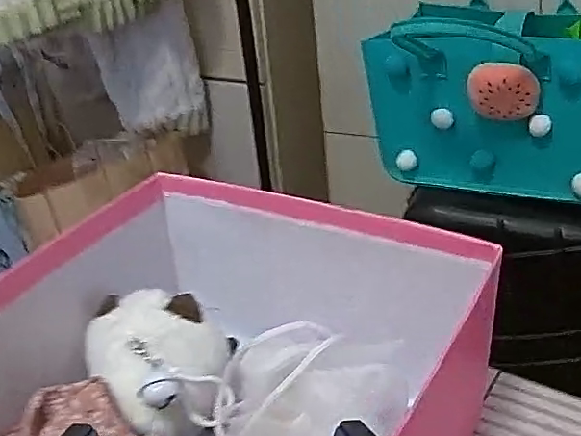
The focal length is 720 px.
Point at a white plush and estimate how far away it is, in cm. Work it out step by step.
Location: (152, 356)
Opposite edges: (116, 401), (202, 319)
Apparent size = sqrt((202 - 116)^2 + (401 - 319)^2) = 119 px
True size: about 6.1 cm
Distance from the camera = focal length * true size / apparent size = 720 * 6.1 / 119 = 36.9 cm
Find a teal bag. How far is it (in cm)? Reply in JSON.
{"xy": [484, 99], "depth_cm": 74.4}
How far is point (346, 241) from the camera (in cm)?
35.4
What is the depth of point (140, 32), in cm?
125.5
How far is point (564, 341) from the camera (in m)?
0.824
